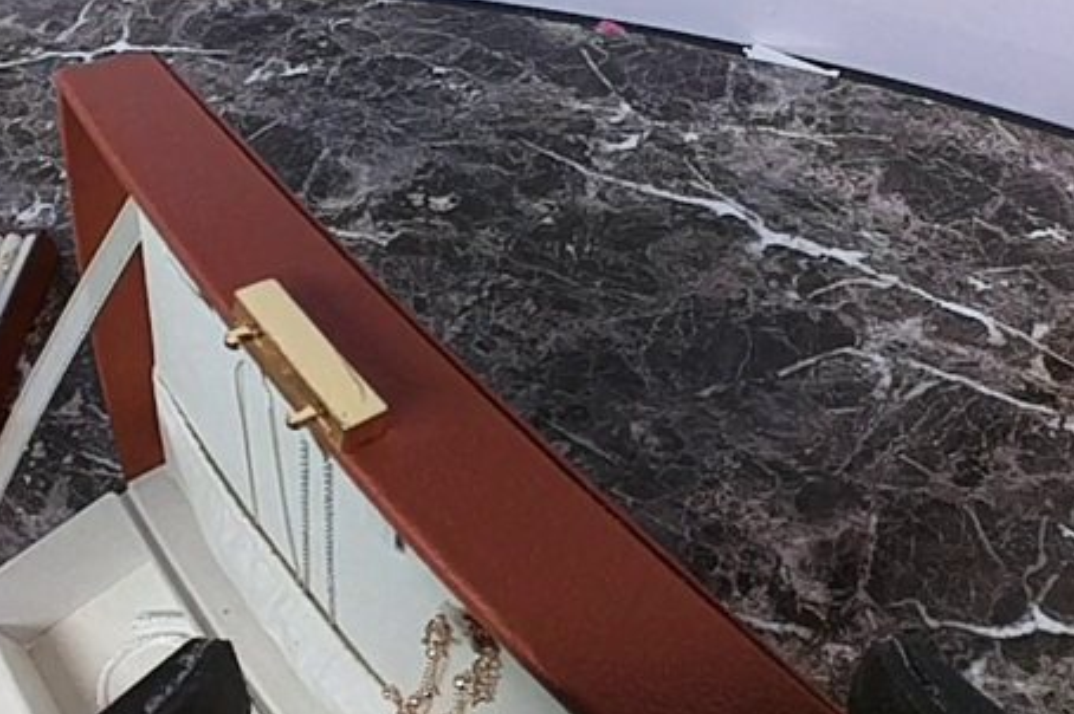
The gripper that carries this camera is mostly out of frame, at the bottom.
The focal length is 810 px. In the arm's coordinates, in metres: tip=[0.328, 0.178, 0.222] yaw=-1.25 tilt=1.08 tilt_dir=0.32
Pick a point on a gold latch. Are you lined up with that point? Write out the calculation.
Gold latch: pixel (327, 396)
Spot straight below the gripper: (548, 697)
Error right in the picture ≈ -0.033 m
Error up in the picture ≈ 0.043 m
Picture right, in the arm's axes = (cos(yaw), sin(yaw)) = (cos(-1.25), sin(-1.25)) = (0.315, -0.949)
Picture up, in the arm's axes = (-sin(yaw), cos(yaw)) = (0.949, 0.315)
Move = error right · picture right + error up · picture up = -0.033 · (0.315, -0.949) + 0.043 · (0.949, 0.315) = (0.030, 0.045) m
Target = tip + move = (0.328, 0.178) + (0.030, 0.045) = (0.358, 0.223) m
Length of the move = √(0.030² + 0.045²) = 0.054 m
Lined up (within 0.02 m)? 0.054 ≥ 0.02, so no
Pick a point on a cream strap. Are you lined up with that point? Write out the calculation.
Cream strap: pixel (119, 244)
Spot straight below the gripper: (548, 697)
Error right in the picture ≈ -0.116 m
Error up in the picture ≈ 0.112 m
Picture right, in the arm's axes = (cos(yaw), sin(yaw)) = (cos(-1.25), sin(-1.25)) = (0.315, -0.949)
Picture up, in the arm's axes = (-sin(yaw), cos(yaw)) = (0.949, 0.315)
Move = error right · picture right + error up · picture up = -0.116 · (0.315, -0.949) + 0.112 · (0.949, 0.315) = (0.070, 0.145) m
Target = tip + move = (0.328, 0.178) + (0.070, 0.145) = (0.398, 0.323) m
Length of the move = √(0.070² + 0.145²) = 0.161 m
Lined up (within 0.02 m)? 0.161 ≥ 0.02, so no
